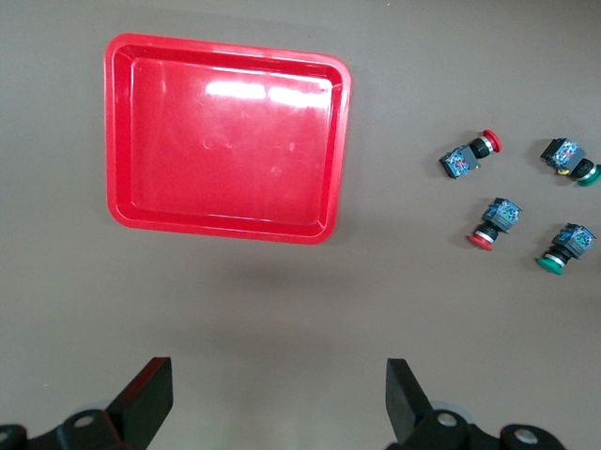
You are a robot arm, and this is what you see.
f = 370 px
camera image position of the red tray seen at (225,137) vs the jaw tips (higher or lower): Higher.
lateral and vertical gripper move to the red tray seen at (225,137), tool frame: 10.3 centimeters to the left, 16.3 centimeters up.
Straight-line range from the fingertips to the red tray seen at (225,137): 42.8 centimeters.
